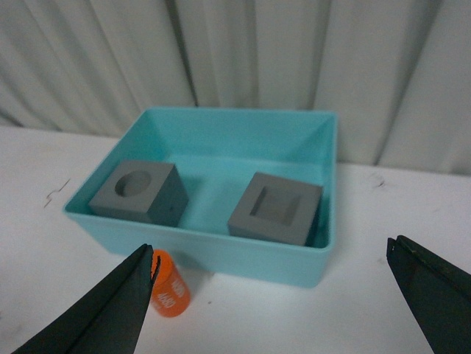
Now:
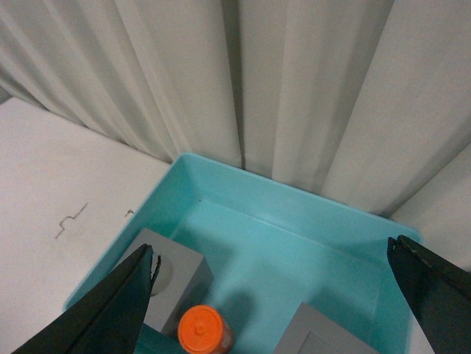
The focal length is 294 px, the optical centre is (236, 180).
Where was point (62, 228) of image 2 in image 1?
[49, 200]
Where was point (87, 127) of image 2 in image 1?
[63, 129]
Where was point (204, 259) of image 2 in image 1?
[174, 167]
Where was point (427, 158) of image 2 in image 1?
[312, 40]
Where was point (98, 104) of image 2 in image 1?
[72, 94]
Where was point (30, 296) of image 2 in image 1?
[27, 249]
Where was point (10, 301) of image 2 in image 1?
[8, 257]
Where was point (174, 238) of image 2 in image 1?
hidden
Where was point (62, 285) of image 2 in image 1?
[56, 236]
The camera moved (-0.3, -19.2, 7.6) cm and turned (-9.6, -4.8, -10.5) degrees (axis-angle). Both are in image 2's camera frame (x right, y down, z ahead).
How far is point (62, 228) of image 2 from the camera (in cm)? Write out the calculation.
Match in image 1: (49, 200)
Lens distortion: small
Corrected for the turn = (49, 200) rotated by (9.6, 4.8, 10.5) degrees = (84, 120)
Disparity in y = 120 − 228 = -108 px
Pixels from centre = 120 − 180 = -60 px
Depth = (focal length × move down − pixels from centre × move ahead) ÷ disparity = (294 × (-19.2) − (-60) × 7.6) ÷ (-108) = (-5644.8 − (-456)) ÷ (-108) = -5188.8 ÷ (-108) = 48.0 cm
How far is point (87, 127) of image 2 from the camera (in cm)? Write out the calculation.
Match in image 1: (63, 129)
Lens distortion: small
Corrected for the turn = (63, 129) rotated by (9.6, 4.8, 10.5) degrees = (103, 51)
Disparity in y = 51 − 127 = -76 px
Pixels from centre = 51 − 180 = -129 px
Depth = (focal length × move down − pixels from centre × move ahead) ÷ disparity = (294 × (-19.2) − (-129) × 7.6) ÷ (-76) = (-5644.8 − (-980.4)) ÷ (-76) = -4664.4 ÷ (-76) = 61.4 cm
